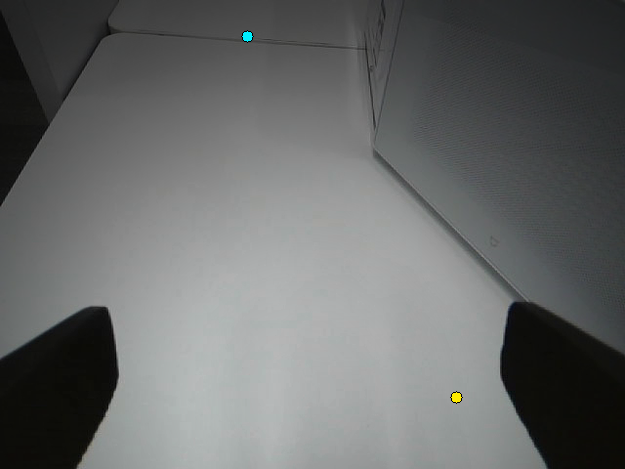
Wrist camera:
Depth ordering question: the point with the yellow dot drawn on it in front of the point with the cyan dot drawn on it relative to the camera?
Yes

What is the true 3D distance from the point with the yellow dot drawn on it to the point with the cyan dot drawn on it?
41.1cm

